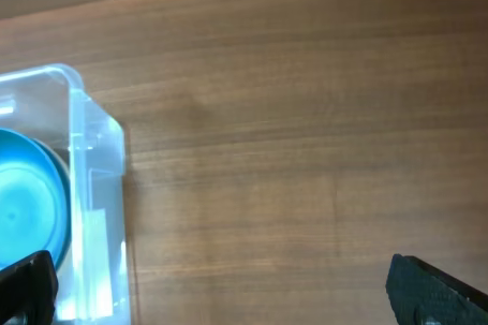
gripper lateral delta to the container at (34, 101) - left by 21 centimetres
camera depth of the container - 37 centimetres
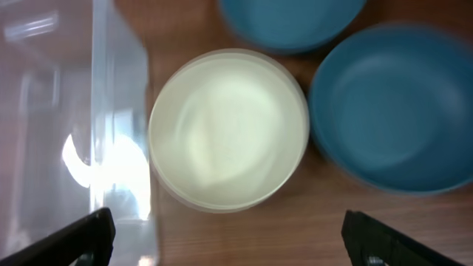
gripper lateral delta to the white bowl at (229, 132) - left by 1 centimetre
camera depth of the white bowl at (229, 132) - 35 centimetres
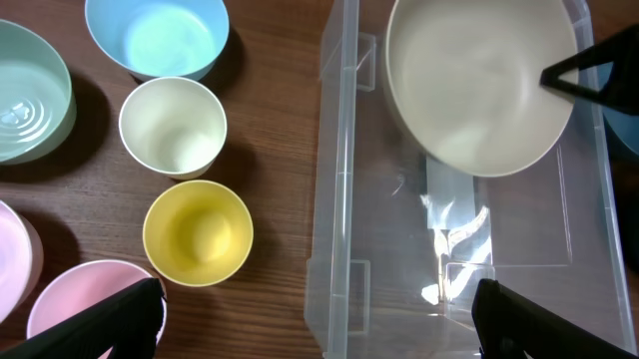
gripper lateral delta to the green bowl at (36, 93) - left by 26 centimetres
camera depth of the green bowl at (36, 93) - 29 centimetres
